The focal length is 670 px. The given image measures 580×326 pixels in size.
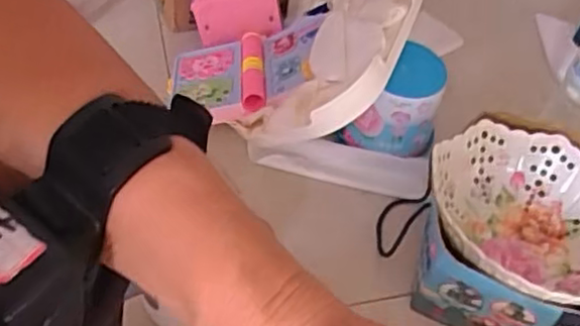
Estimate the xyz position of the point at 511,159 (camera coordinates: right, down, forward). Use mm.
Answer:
(271, -6, 840)

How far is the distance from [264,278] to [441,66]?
0.703 m

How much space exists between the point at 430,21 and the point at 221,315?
3.099ft

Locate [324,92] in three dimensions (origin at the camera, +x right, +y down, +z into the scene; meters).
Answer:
(0.040, -0.086, 0.806)

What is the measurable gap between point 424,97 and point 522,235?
0.196 m

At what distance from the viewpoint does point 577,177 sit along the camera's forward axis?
821 millimetres

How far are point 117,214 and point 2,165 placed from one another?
6.3cm

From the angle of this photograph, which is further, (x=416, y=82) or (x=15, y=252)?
(x=416, y=82)

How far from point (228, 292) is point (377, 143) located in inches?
26.97

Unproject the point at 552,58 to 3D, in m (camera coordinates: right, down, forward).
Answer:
(0.425, -0.172, 1.101)

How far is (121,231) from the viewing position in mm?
245

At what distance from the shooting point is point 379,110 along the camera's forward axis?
84.0cm

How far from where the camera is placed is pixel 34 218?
24.1 cm

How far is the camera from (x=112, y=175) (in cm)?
24.5

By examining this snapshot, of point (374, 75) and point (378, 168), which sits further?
point (378, 168)

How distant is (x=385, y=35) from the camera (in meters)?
0.858

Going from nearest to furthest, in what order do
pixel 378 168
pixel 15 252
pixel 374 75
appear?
pixel 15 252 < pixel 374 75 < pixel 378 168

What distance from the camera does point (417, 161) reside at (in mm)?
895

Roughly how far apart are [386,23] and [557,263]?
1.151ft

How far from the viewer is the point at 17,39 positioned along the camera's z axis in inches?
10.52

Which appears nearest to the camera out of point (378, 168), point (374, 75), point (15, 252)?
point (15, 252)

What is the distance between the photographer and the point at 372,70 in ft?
2.557

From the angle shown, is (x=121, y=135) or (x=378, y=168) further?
(x=378, y=168)
